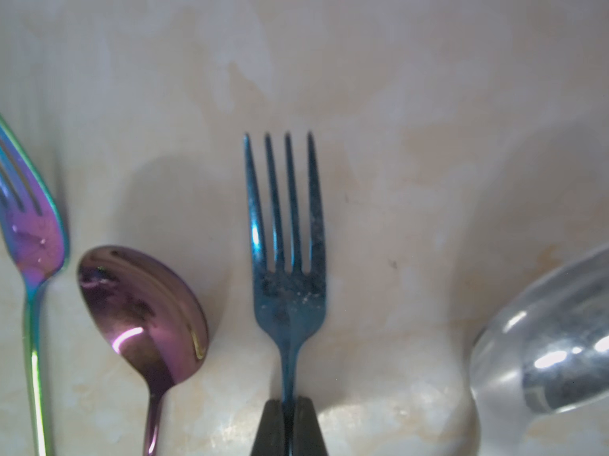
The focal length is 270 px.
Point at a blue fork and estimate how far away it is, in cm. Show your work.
Pixel: (290, 294)
Edges: (253, 304), (326, 299)
Span in pixels = √((326 - 253)² + (304 - 299)²) = 73 px
Physical span ≈ 2.4 cm
Distance from the camera = focal length · physical span / span in pixels = 270 · 2.4 / 73 = 8.9 cm
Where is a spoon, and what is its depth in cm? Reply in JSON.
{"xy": [144, 308], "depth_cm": 8.3}
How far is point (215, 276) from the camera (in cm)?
8.8
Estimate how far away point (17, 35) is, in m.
0.08
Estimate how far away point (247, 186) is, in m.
0.08
